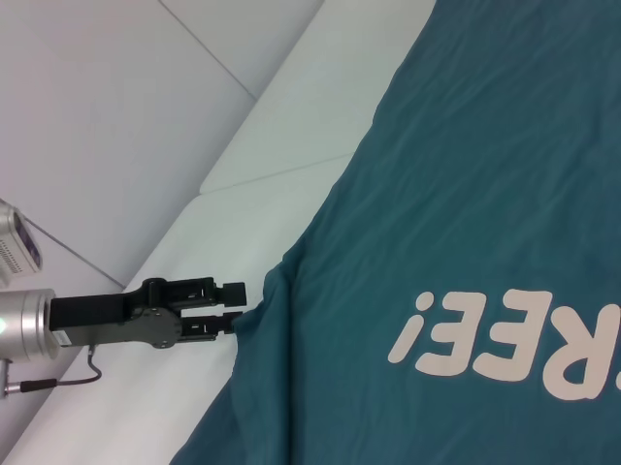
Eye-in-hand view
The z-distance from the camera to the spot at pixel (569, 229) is 33.1 cm.
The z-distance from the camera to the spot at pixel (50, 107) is 81.4 cm.
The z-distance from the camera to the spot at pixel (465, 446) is 29.1 cm.
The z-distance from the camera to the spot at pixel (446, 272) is 37.8 cm.
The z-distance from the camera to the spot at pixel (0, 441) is 77.2 cm.
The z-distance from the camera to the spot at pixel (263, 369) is 44.8 cm.
